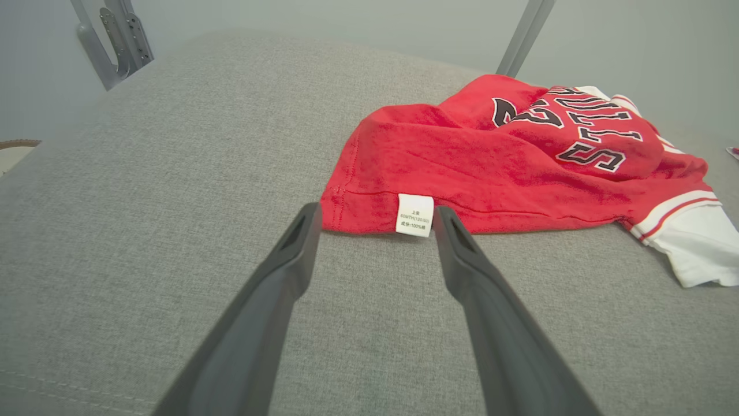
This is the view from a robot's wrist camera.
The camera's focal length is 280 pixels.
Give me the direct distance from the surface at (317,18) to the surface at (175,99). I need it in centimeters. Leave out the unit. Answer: 51.1
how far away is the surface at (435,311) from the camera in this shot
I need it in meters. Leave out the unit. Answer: 0.179
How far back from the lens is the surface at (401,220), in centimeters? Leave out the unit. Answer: 19.0
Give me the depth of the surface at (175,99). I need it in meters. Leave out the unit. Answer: 0.270
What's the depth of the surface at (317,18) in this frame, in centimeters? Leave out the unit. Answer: 65.6
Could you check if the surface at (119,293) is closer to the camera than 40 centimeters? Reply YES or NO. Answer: YES.
